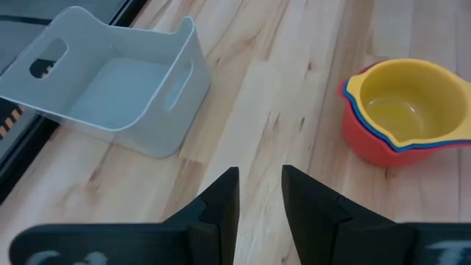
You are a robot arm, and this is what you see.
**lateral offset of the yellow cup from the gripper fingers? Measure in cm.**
Should be 15.0cm right.

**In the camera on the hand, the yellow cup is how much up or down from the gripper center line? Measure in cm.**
About 1.4cm up.

